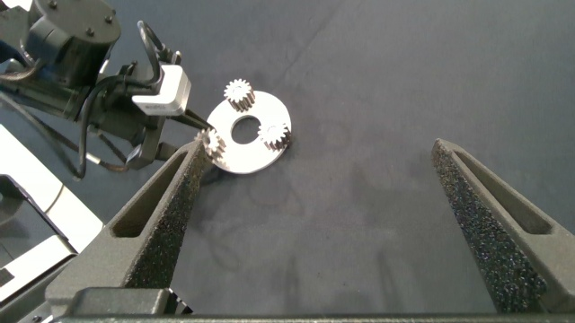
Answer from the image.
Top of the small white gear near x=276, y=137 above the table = 3.6 centimetres.
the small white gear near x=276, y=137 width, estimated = 4.3 centimetres.
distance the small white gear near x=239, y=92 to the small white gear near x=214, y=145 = 8.7 centimetres.
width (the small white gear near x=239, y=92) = 4.8 centimetres.
